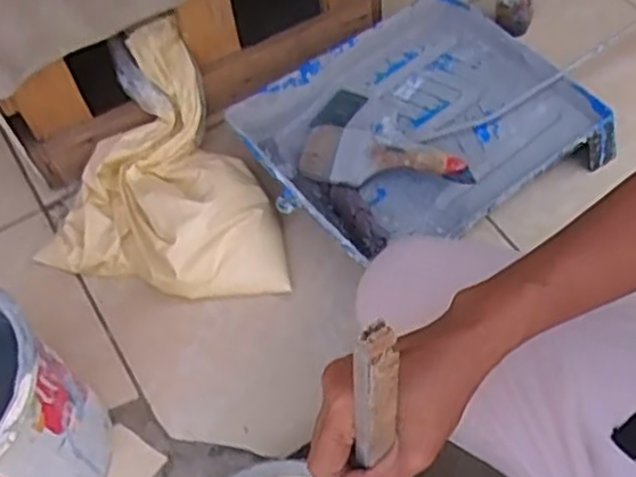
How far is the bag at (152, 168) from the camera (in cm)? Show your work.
Endpoints: (169, 15), (169, 296)
Actual span ~ 29.1 cm
Apparent span = 296 - 15 = 281 px
Focal length ~ 720 px
Depth = focal length * actual span / apparent span = 720 * 29.1 / 281 = 74.6 cm
